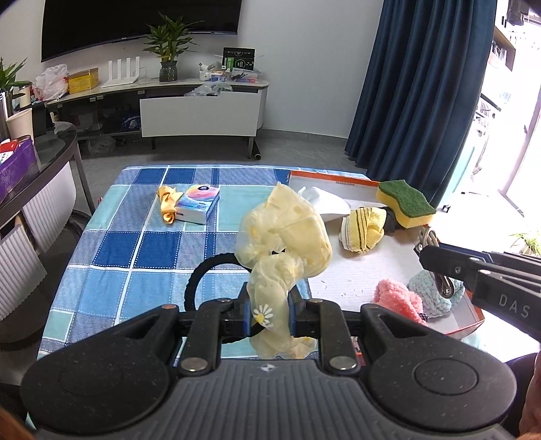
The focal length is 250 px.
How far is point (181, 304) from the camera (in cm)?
25.9
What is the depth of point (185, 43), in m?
1.03
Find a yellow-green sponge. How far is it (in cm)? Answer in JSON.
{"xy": [408, 203], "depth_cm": 36.2}
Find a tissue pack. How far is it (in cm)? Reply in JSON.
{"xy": [196, 203], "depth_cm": 35.7}
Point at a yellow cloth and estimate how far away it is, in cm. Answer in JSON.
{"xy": [168, 196], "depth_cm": 36.2}
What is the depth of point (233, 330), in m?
0.09
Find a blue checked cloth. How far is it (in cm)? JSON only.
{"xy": [132, 263], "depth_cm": 28.8}
